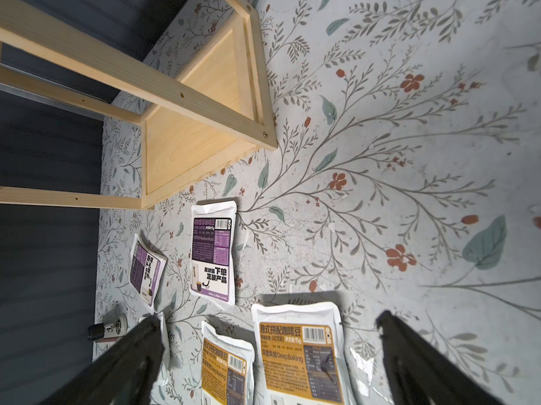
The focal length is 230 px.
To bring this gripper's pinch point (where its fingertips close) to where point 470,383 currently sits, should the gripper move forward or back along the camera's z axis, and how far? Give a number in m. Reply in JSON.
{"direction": "back", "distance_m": 0.036}

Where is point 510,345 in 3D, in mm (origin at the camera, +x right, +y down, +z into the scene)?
(144, 79, 135)

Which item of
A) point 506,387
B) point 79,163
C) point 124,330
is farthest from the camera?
point 79,163

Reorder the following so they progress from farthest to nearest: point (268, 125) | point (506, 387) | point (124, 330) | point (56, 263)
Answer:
point (56, 263)
point (124, 330)
point (268, 125)
point (506, 387)

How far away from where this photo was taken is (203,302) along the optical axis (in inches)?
12.77

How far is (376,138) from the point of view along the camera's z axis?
7.64 inches

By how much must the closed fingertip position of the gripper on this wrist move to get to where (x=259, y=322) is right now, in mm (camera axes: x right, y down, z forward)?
(-14, 70, 149)

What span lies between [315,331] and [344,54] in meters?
0.246

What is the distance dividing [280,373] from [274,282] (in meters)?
0.079

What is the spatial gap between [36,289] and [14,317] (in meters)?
0.059

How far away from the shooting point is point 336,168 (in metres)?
0.215

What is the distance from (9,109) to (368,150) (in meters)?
0.864

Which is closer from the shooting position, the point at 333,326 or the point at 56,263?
the point at 333,326

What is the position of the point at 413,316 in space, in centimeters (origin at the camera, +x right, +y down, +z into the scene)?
(10.5, 7.8, 16.7)

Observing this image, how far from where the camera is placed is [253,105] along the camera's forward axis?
25.3 cm

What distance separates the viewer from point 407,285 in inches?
6.72

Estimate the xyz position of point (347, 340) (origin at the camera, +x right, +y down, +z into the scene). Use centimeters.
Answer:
(6.7, 11.1, 19.8)

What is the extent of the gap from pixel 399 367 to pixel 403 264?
107 millimetres

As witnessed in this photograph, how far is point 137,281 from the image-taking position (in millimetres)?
432

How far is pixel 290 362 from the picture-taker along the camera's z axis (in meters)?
0.216

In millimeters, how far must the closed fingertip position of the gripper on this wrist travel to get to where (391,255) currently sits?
126

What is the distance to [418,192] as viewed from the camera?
0.562 ft

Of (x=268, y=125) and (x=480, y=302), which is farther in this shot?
(x=268, y=125)

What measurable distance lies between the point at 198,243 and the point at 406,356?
286mm

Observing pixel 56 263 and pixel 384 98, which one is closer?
pixel 384 98

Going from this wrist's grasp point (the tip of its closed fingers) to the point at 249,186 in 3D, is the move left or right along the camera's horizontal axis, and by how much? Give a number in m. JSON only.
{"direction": "left", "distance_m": 0.029}

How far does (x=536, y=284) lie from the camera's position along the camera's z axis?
0.130 m
